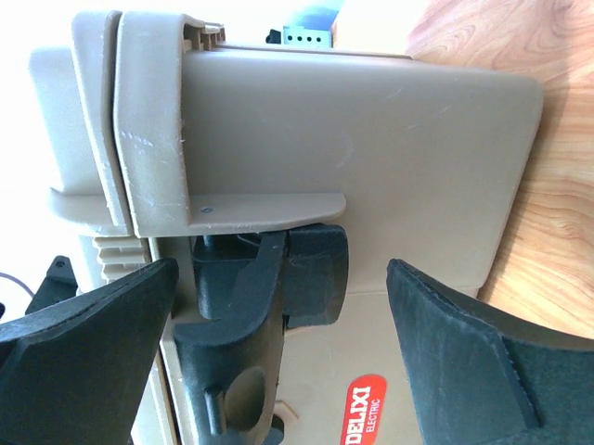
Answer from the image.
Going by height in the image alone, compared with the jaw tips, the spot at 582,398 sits lower.
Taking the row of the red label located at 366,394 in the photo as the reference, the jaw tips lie above it.
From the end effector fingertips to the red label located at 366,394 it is 12.6 cm.
